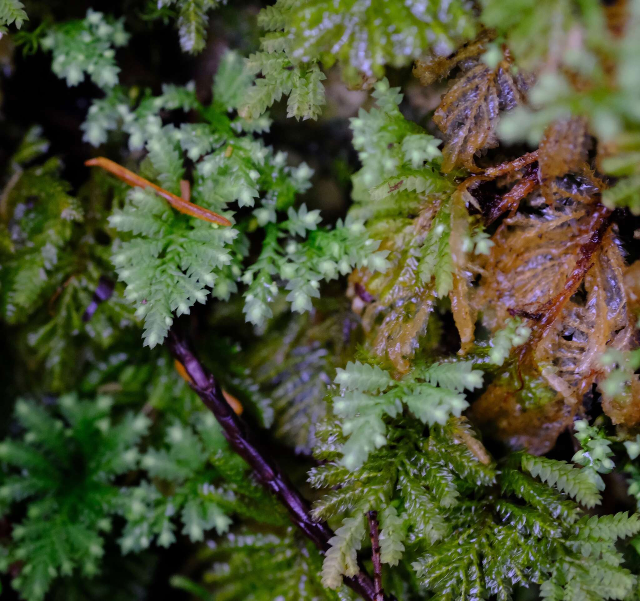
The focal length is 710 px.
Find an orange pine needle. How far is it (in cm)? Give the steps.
Pixel: (160, 191)
Endpoints: (89, 159), (230, 224)
Size in pixels = sqrt((230 - 89)**2 + (224 - 159)**2) = 155 px
True size ~ 1.2 cm
Depth = focal length * true size / size in pixels = 710 * 1.2 / 155 = 5.5 cm
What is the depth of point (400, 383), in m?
0.051
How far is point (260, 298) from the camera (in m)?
0.053
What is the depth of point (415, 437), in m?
0.053
